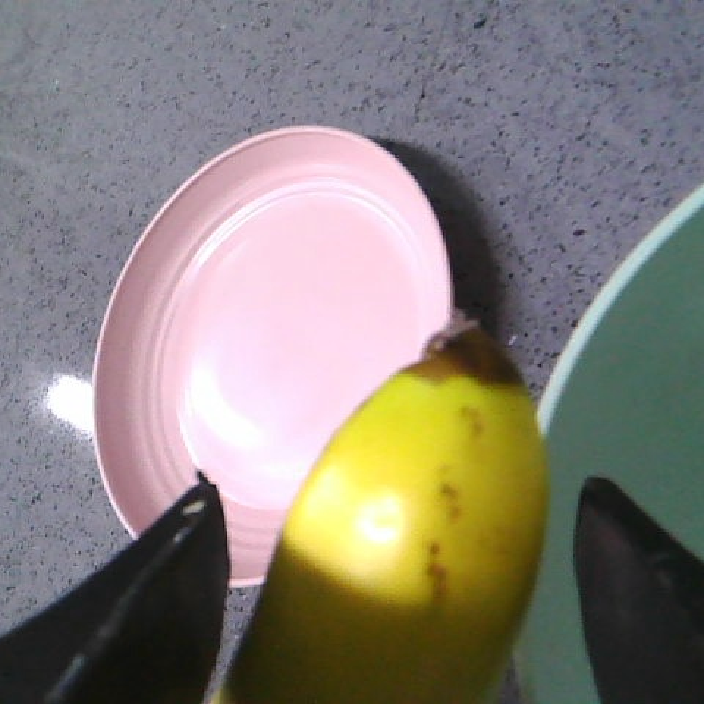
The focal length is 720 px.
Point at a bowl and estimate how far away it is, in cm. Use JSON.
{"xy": [701, 389], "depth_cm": 17.0}
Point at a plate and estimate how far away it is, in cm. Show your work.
Position in the image: (285, 282)
Endpoints: (121, 519), (384, 152)
Size in pixels = √((384 − 121)² + (519 − 152)²) = 452 px
Actual size ≈ 18.9 cm
Distance = focal length × actual size ÷ size in pixels = 720 × 18.9 ÷ 452 = 30.1 cm
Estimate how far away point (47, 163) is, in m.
0.470
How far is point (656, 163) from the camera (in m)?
0.254
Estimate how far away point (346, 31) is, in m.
0.356
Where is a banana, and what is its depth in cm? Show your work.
Position in the image: (402, 575)
Endpoints: (299, 496), (531, 589)
Size in pixels = √((531 − 299)² + (589 − 496)²) = 250 px
Actual size ≈ 3.4 cm
Distance = focal length × actual size ÷ size in pixels = 720 × 3.4 ÷ 250 = 9.8 cm
